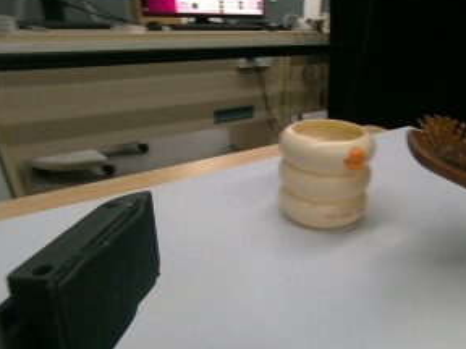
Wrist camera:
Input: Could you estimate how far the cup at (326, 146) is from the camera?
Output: About 33.8 cm
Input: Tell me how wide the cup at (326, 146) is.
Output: About 9.5 cm
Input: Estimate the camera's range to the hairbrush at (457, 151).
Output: About 30.0 cm
